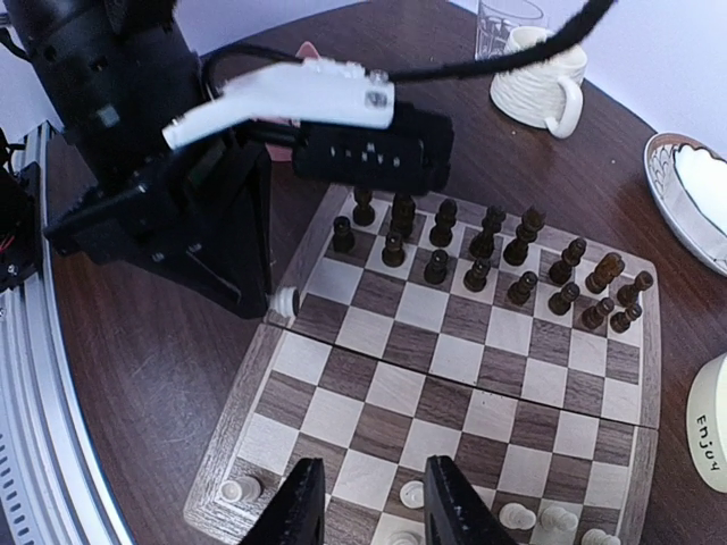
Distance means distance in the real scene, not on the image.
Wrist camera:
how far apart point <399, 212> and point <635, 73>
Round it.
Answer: Approximately 17 inches.
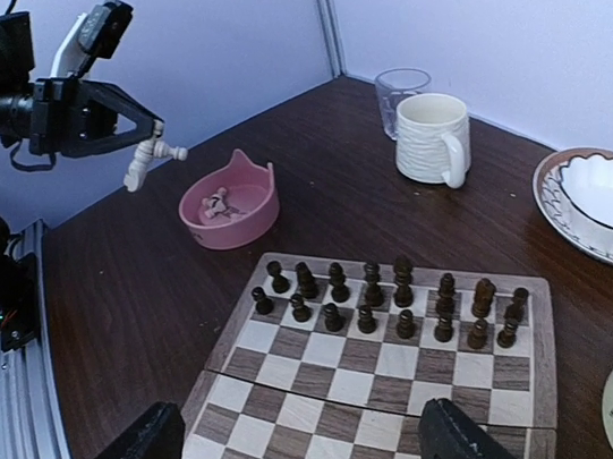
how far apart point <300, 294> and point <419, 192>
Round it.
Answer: Approximately 8 inches.
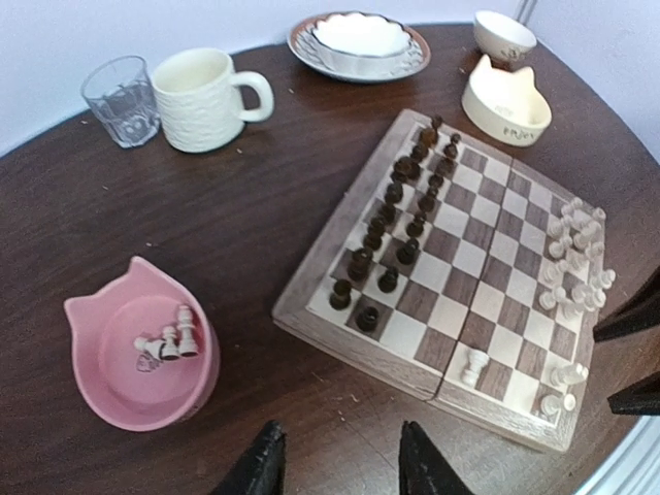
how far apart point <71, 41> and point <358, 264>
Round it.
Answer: Approximately 20 inches.
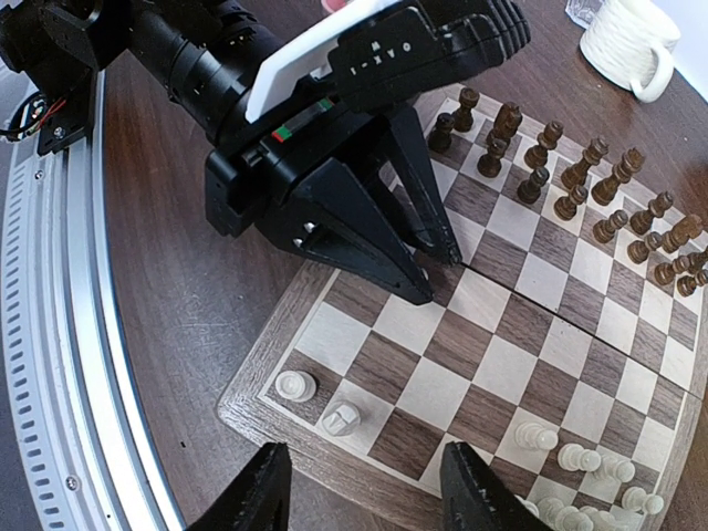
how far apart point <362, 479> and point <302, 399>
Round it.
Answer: Approximately 2 inches.
